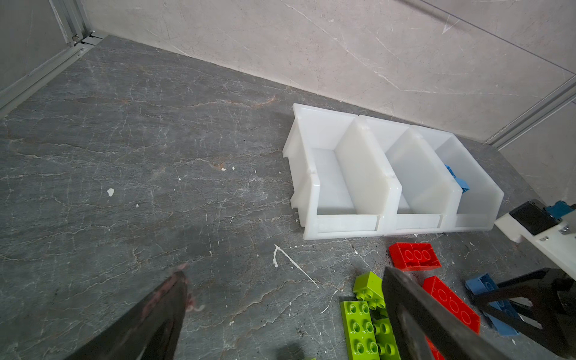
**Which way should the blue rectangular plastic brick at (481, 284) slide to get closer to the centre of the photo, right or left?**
Left.

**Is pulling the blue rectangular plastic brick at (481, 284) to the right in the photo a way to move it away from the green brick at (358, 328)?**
Yes.

